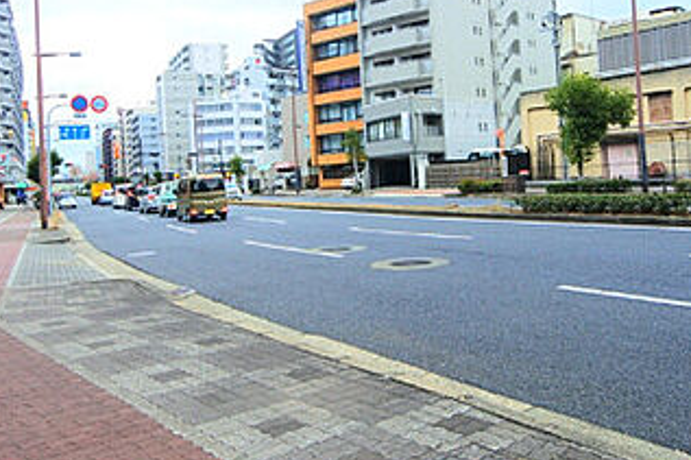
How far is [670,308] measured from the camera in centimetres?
723

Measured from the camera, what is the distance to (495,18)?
200ft

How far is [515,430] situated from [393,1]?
2263 inches

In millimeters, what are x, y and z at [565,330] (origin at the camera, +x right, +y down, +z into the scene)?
(2077, 924, 6607)

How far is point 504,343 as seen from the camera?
20.7ft

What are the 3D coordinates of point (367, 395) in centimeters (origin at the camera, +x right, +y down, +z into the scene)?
(15, 116, 497)

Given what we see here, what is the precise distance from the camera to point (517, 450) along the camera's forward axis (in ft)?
12.8

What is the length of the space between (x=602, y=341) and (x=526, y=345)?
660 millimetres

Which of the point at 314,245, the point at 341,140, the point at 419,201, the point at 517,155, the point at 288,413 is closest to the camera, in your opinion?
the point at 288,413

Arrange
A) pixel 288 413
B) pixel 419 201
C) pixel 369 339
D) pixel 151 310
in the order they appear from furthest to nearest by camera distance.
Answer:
pixel 419 201 → pixel 151 310 → pixel 369 339 → pixel 288 413

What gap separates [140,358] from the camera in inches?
250

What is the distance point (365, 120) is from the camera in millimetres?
58557

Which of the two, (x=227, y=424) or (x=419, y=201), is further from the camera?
(x=419, y=201)

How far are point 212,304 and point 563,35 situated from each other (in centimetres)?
5855

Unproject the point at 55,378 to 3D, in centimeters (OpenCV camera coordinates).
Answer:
(-243, 122, 580)

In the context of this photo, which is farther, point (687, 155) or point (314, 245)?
point (687, 155)

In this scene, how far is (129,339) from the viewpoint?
7172mm

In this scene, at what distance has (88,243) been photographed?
20.7m

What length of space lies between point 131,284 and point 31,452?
7177 millimetres

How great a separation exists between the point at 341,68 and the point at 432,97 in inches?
547

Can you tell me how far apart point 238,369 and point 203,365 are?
1.25 ft

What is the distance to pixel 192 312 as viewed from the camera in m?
8.61

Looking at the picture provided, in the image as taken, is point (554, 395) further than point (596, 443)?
Yes
